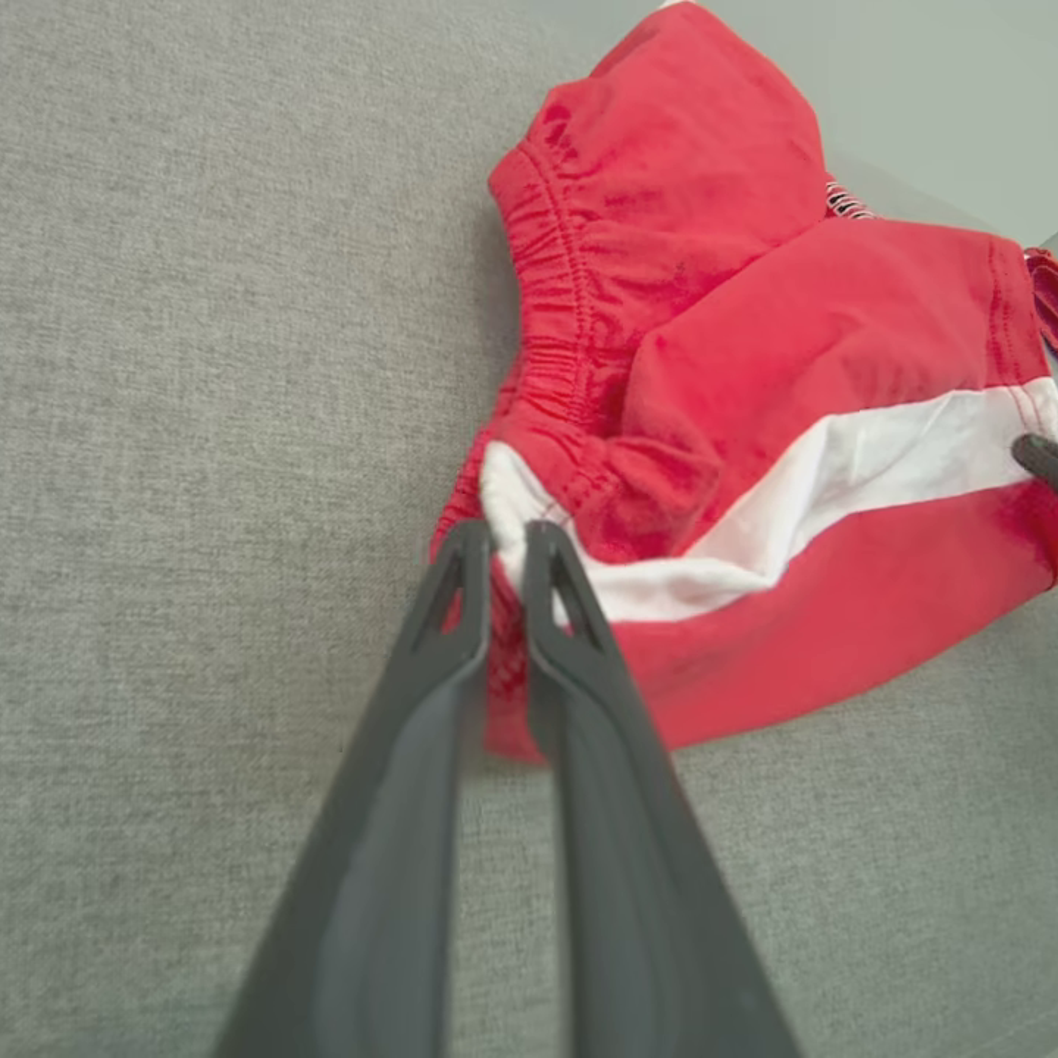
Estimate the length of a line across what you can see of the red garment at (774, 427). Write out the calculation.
Physical span ≈ 20.5 cm
Endpoints: (586, 78), (905, 669)
Span in the image = √((905 - 586)² + (669 - 78)²) = 672 px
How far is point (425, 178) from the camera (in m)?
0.234
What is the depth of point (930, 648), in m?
0.230
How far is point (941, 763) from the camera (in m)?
0.221
